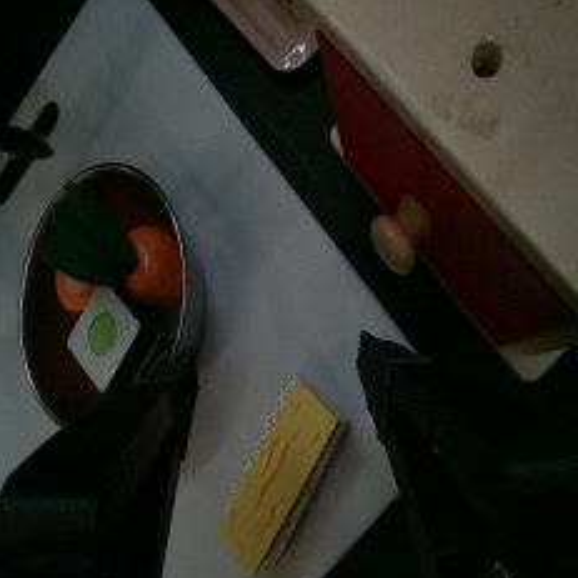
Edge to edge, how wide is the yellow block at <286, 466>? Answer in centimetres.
3.3 centimetres

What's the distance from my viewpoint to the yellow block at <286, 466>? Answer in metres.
0.192 metres

